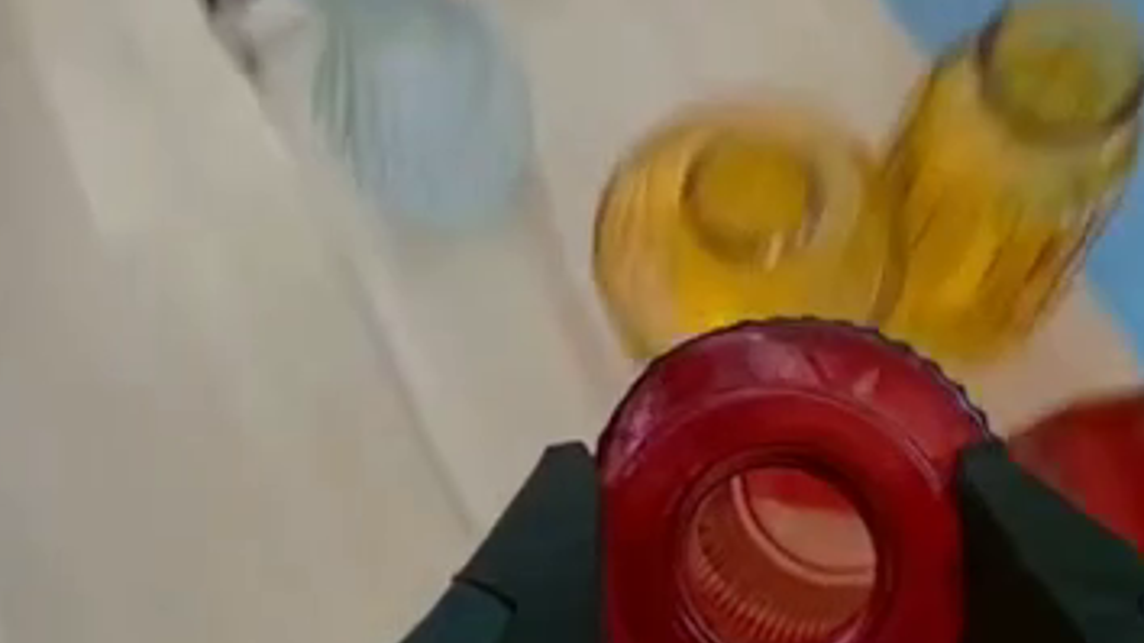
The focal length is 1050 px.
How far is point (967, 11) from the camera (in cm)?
147.8
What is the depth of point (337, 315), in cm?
47.6
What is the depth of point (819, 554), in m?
0.092
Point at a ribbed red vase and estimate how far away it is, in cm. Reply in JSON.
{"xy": [783, 437], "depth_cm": 9.2}
